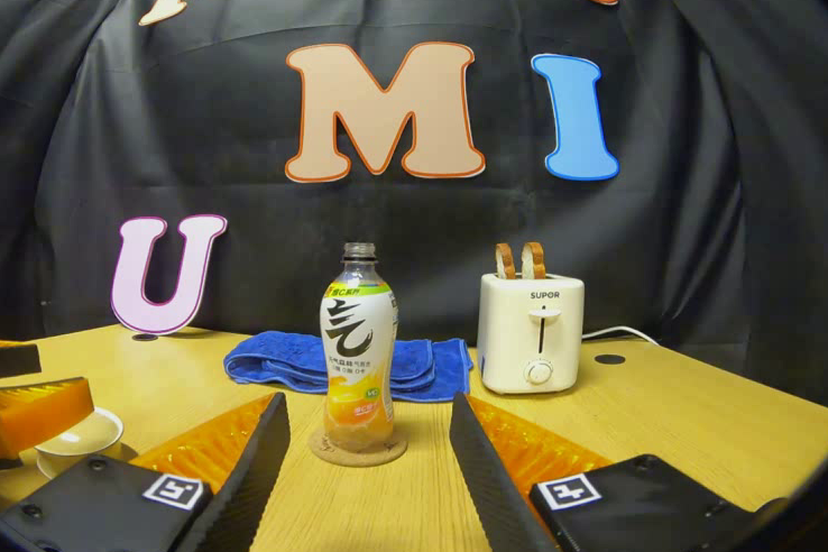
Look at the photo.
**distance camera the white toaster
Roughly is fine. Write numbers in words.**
Thirty-nine centimetres

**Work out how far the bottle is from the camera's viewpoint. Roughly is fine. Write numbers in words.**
Twenty-seven centimetres

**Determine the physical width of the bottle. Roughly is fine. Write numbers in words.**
Six centimetres

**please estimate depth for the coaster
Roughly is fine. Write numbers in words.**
Twenty-eight centimetres

